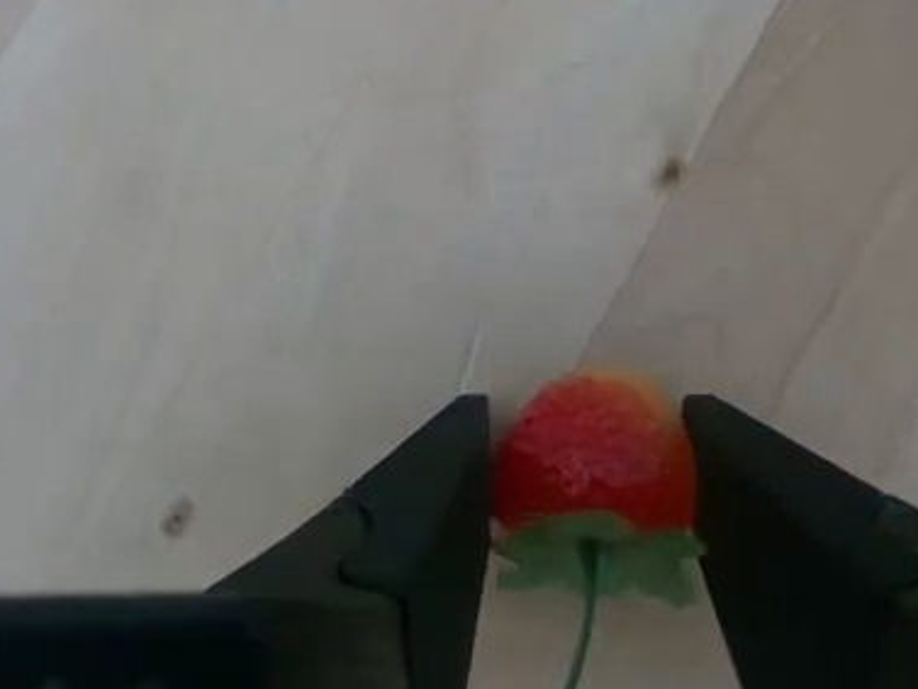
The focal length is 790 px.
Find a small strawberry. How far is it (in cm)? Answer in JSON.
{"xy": [592, 461], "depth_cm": 9.0}
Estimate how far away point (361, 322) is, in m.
0.107
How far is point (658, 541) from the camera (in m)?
0.091
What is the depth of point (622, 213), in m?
0.109
